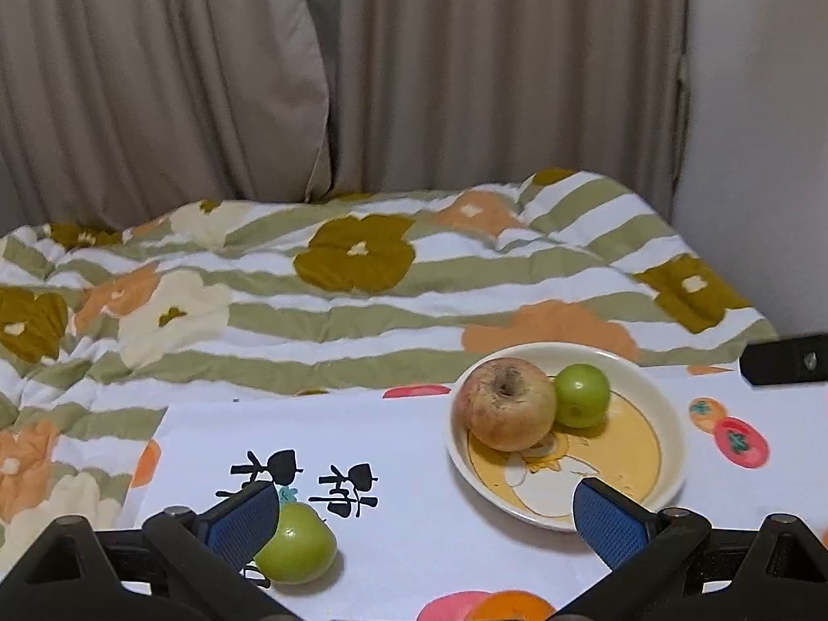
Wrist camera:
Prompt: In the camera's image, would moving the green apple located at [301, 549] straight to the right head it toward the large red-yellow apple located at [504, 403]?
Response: Yes

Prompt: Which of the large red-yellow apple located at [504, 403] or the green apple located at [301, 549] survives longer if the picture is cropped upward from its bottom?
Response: The large red-yellow apple

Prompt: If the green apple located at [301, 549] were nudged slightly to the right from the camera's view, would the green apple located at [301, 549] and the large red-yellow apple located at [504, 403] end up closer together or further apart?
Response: Closer together

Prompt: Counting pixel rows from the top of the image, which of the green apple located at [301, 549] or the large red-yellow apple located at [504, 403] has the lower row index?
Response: The large red-yellow apple

